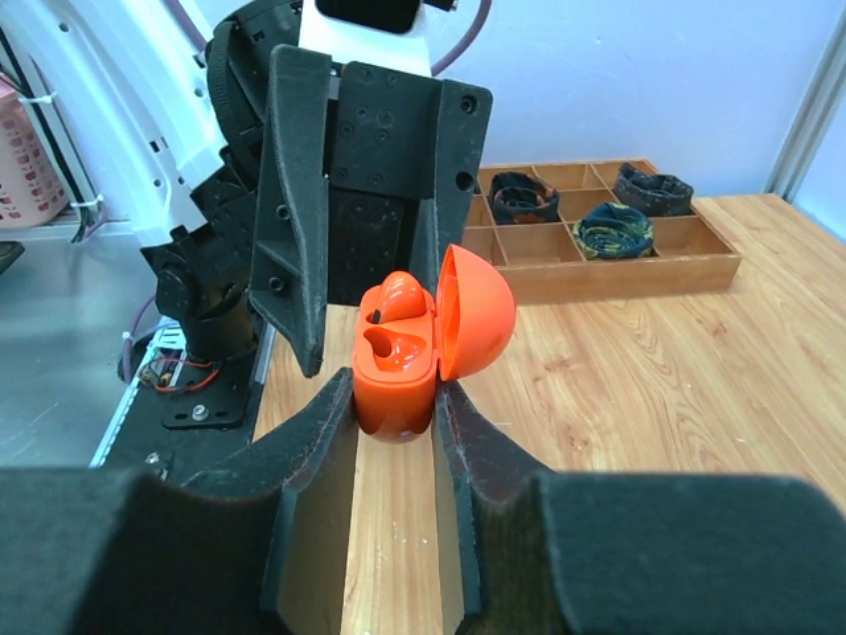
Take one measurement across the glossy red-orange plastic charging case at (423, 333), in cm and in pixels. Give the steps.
Physical span ≈ 4.6 cm
Edge pixels: (355, 403), (490, 265)
Apparent span = sqrt((490 - 355)^2 + (403 - 265)^2) = 193 px
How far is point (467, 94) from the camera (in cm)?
20.5
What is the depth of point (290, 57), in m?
0.184
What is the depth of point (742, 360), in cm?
49.7
